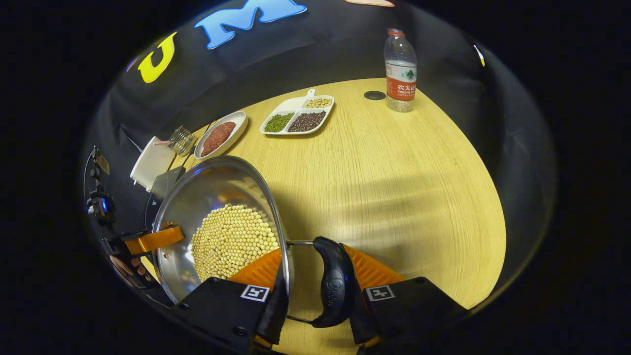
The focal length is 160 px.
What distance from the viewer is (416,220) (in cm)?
16.1

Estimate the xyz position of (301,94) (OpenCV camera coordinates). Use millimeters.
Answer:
(-47, -314, 436)

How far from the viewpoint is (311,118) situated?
314mm

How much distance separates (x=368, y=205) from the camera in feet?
0.630

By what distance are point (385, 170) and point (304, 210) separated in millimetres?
132

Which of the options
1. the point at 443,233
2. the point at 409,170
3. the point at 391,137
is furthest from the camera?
the point at 391,137

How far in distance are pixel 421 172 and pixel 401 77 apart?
0.671 feet

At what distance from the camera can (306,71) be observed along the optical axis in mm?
403

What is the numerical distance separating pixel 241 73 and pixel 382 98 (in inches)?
18.61

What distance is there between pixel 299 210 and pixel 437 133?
0.944ft

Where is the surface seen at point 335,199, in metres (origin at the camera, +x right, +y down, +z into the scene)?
(0.025, 0.028, 0.211)

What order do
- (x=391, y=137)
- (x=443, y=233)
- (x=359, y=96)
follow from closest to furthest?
(x=443, y=233)
(x=391, y=137)
(x=359, y=96)

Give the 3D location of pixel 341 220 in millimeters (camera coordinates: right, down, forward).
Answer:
(32, 56, 192)

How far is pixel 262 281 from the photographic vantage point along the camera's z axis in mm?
76

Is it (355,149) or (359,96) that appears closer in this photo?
(355,149)

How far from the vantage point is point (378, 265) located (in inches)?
3.74

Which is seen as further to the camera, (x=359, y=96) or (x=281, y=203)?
(x=359, y=96)

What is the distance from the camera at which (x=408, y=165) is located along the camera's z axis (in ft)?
0.670

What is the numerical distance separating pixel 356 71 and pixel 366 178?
0.448 meters

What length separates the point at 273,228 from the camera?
0.586 ft

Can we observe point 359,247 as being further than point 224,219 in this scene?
No

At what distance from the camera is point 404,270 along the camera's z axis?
13.2 cm
